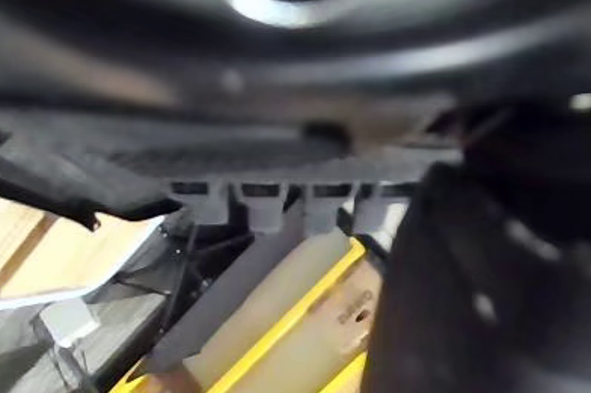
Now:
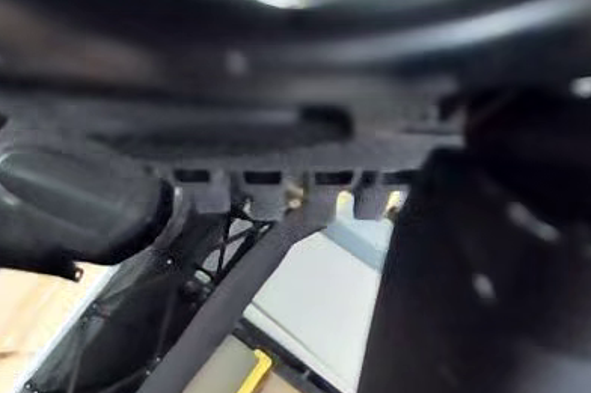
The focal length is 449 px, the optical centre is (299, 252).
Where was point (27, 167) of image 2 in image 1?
out of view
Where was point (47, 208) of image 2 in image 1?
hidden
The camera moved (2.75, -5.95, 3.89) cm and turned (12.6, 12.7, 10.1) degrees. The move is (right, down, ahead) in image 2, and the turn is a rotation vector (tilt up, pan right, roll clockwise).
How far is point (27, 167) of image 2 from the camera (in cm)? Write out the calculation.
In image 1: out of view, so can't triangulate
Depth by eye: about 34.1 cm
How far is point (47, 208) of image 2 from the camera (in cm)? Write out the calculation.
In image 1: hidden, so can't triangulate
Depth by eye: about 38.4 cm
